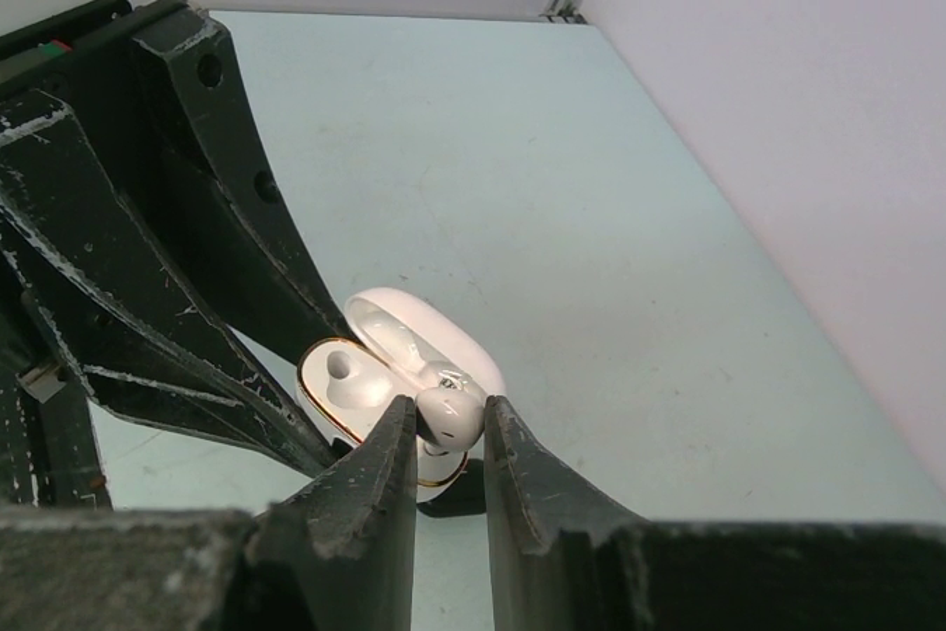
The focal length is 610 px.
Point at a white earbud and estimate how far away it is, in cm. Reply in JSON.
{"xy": [450, 407], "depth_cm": 15.5}
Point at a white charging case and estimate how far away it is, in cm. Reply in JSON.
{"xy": [351, 377], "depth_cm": 17.3}
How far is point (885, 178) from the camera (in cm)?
59.2
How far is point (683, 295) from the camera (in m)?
0.624
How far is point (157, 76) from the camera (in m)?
0.141
